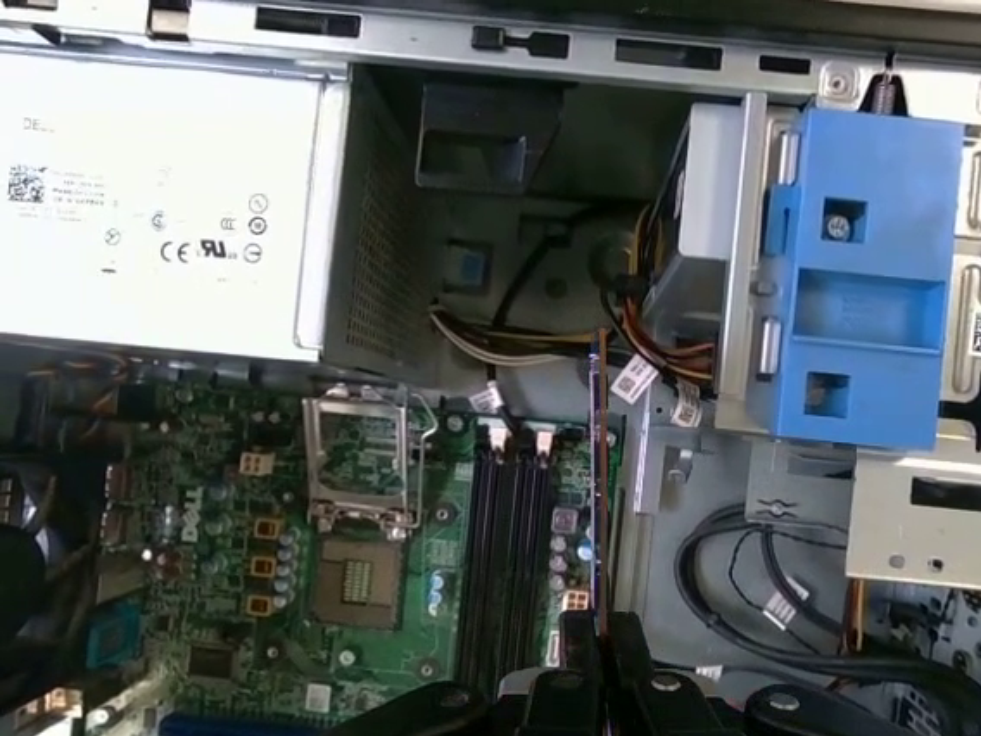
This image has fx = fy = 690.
<question>The blue bracket at (860, 232) — how wide is it in reality?</question>
<answer>~0.045 m</answer>
<question>What's your best estimate of how long the blue bracket at (860, 232) is?</question>
<answer>~0.081 m</answer>
<question>Camera distance of the blue bracket at (860, 232)?</question>
<answer>~0.168 m</answer>
<question>Report the depth value at the motherboard.</question>
<answer>~0.322 m</answer>
<question>How far apart are the motherboard at (348, 553) and the blue bracket at (860, 232) in real space, point to point?</question>
<answer>~0.256 m</answer>
